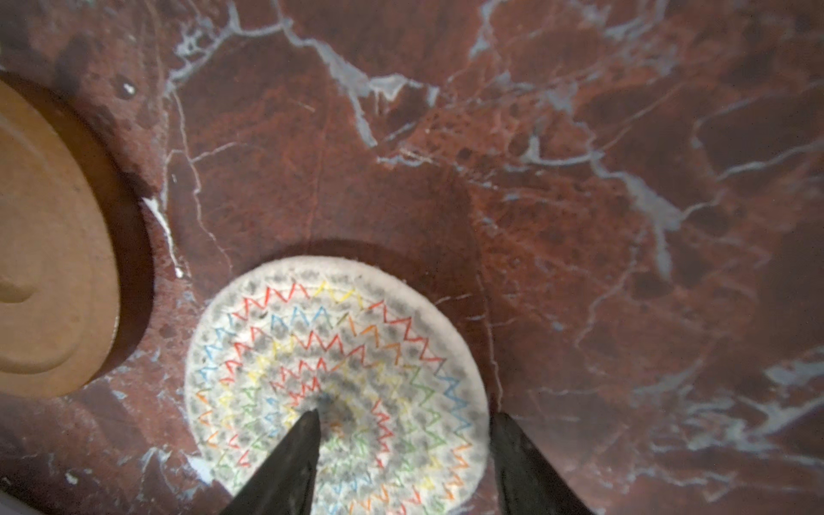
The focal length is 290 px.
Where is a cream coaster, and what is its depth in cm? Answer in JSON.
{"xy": [334, 356], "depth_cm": 9.2}
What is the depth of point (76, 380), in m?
0.106
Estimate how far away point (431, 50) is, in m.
0.076
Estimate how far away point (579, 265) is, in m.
0.082
